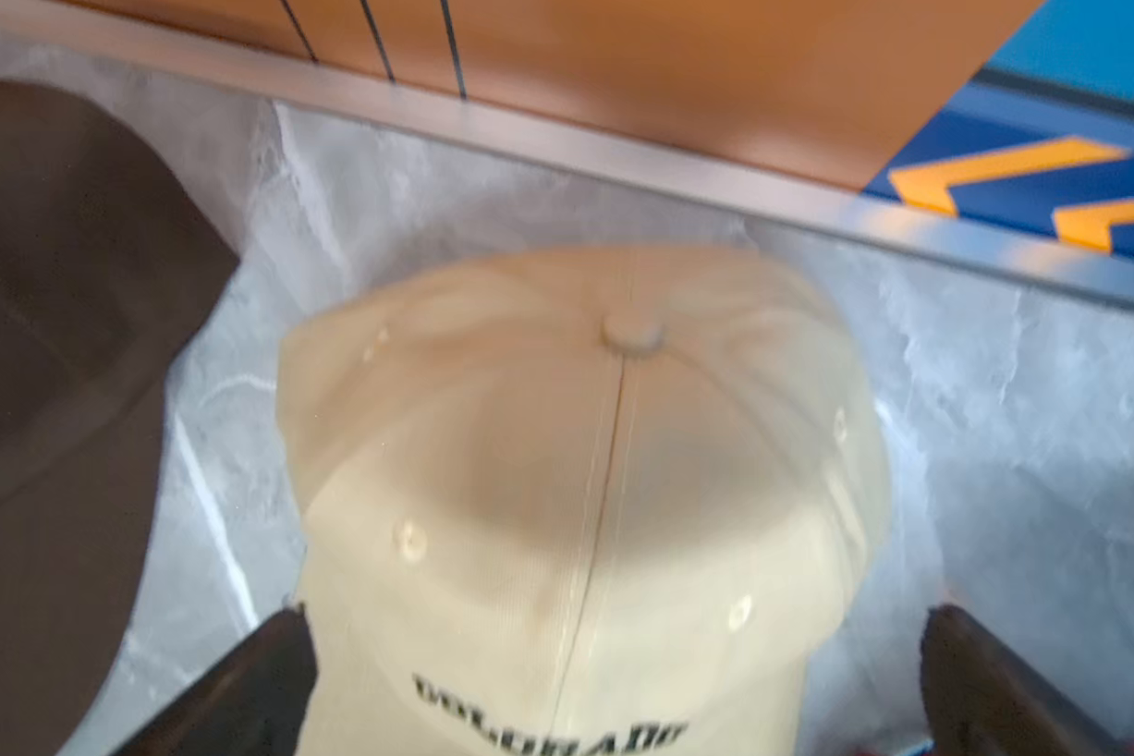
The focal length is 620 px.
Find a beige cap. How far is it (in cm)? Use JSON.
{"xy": [588, 457], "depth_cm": 14.3}
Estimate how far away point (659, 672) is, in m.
0.151
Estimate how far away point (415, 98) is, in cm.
29.6
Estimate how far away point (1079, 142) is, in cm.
25.6
